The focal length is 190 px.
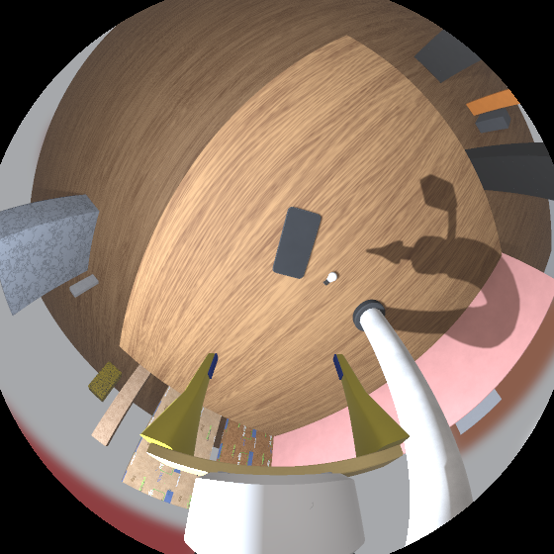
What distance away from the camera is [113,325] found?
5.113 feet

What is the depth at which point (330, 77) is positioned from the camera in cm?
23.6

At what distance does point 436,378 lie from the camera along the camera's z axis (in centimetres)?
39.3

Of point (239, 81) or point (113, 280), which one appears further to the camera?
point (113, 280)

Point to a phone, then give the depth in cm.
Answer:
[296,242], 38.4 cm

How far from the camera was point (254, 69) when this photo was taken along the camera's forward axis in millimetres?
676

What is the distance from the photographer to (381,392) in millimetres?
548

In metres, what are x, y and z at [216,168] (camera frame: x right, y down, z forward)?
(-0.131, -0.234, 0.340)

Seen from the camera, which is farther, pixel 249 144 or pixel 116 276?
pixel 116 276

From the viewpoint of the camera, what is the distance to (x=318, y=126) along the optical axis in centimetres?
29.4

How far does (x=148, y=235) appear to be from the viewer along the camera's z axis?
1.149 meters

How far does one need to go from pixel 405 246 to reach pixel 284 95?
451 millimetres

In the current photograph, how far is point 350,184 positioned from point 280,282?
0.270 metres

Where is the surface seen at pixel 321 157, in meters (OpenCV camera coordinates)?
(0.091, -0.246, 0.322)

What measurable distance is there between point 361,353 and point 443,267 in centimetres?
36.3

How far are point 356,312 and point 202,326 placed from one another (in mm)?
422

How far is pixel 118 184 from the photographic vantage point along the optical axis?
3.258 ft

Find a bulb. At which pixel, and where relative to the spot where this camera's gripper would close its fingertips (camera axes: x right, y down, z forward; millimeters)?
[330, 278], offset (119, -47, 290)

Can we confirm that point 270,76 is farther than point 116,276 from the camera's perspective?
No
